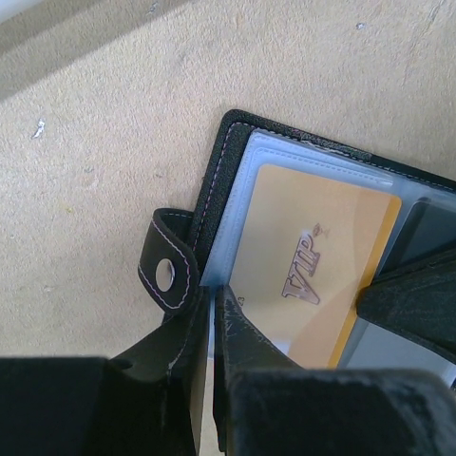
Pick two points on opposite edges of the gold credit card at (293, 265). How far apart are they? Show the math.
Real span ≈ 5.5 cm
Edges: (238, 251), (365, 285)
Span in the image = √((365 - 238)² + (285 - 251)²) = 131 px
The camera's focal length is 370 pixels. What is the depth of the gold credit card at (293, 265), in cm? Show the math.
Depth = focal length × real span / span in the image = 370 × 5.5 / 131 = 15.5 cm
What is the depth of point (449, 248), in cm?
15.1
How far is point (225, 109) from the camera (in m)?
0.132
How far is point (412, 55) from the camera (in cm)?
13.6
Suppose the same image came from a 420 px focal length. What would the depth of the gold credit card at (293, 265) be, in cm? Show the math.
Depth = focal length × real span / span in the image = 420 × 5.5 / 131 = 17.6 cm
